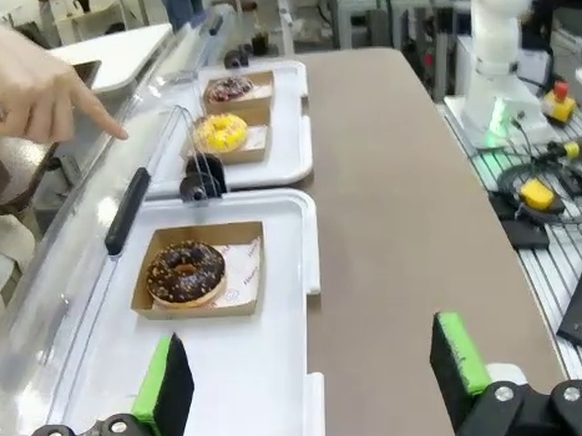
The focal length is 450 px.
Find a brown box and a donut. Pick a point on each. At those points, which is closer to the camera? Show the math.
Brown box: at (258, 117), depth: about 80.5 cm
Donut: at (186, 273), depth: about 50.6 cm
Compare the depths: 50.6 < 80.5
Closer to the camera: donut
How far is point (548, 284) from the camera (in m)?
0.610
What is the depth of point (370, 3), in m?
2.188
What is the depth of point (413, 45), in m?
2.881
